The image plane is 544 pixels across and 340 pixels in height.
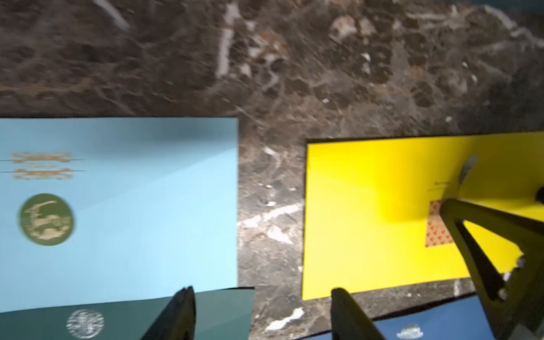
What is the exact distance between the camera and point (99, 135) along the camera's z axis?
140 mm

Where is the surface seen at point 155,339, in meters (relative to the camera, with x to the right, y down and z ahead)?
(-0.032, 0.043, 0.071)

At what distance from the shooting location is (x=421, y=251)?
206 millimetres

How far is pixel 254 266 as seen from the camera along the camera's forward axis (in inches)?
7.15

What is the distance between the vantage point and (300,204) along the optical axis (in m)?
0.176

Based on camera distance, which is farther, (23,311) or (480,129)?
(480,129)

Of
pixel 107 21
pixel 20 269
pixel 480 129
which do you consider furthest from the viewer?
pixel 480 129

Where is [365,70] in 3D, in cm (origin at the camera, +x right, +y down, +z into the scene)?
(5.8, -5.8, 16.1)

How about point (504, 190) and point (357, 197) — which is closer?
point (357, 197)

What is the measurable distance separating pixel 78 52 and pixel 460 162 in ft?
0.825

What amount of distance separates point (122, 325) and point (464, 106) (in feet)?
0.884

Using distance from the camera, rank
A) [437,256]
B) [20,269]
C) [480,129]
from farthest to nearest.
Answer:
[437,256]
[480,129]
[20,269]

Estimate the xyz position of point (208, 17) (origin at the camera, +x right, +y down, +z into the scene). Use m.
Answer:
(-0.035, -0.079, 0.136)

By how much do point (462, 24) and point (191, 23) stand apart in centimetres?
16.8

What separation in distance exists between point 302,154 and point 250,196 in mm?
42

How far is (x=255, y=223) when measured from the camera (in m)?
0.173

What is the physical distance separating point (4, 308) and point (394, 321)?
0.272 metres

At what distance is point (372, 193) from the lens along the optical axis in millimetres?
185

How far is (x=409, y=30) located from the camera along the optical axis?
160 millimetres

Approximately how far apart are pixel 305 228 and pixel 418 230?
88 mm

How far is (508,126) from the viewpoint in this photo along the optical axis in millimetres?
193

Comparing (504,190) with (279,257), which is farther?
(504,190)

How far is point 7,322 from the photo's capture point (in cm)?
15.7
